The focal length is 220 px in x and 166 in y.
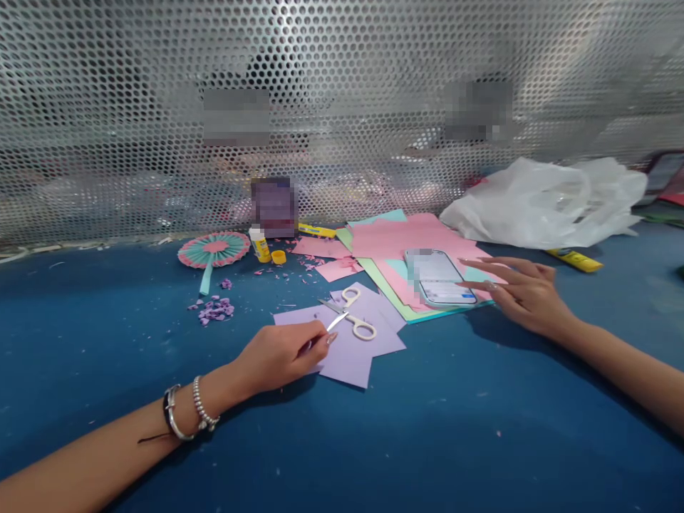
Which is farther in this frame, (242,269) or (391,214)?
(391,214)

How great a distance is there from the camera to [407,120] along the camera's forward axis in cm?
118.2

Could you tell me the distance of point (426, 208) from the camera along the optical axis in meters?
0.607

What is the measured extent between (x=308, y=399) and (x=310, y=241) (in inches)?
13.72

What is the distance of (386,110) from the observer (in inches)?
44.96

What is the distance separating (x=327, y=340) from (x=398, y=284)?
18.9 cm

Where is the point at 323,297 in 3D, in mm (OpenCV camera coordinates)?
(-31, 85, 354)

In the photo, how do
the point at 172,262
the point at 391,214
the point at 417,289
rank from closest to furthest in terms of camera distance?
the point at 417,289 < the point at 172,262 < the point at 391,214

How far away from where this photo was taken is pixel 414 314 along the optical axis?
0.334m

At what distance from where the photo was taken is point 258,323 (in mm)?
305

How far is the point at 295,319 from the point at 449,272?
0.271 metres

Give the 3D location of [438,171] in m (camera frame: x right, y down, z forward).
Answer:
(0.331, -0.393, 0.833)

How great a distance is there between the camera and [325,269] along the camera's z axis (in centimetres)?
40.9

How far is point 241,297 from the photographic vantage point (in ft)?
1.121

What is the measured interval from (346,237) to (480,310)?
0.286 metres

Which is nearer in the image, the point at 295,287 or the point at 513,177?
the point at 295,287

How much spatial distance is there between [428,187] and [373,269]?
18.67 inches

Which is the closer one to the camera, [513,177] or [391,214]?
[513,177]

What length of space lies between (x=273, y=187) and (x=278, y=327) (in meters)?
0.351

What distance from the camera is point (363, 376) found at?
0.839 ft

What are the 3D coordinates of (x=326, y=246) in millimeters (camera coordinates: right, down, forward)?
(-34, -28, 466)

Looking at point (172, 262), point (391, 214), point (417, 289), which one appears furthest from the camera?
point (391, 214)

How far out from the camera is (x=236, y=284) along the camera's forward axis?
1.199ft
